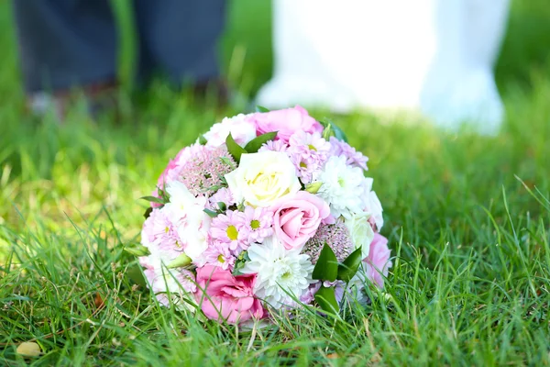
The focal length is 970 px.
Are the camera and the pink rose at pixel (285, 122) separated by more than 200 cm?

no

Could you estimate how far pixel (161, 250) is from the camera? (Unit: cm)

91.2

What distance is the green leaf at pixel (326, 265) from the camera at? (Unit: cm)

88.1

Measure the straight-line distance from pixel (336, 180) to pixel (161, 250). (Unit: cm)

17.7

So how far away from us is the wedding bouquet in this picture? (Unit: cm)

87.0

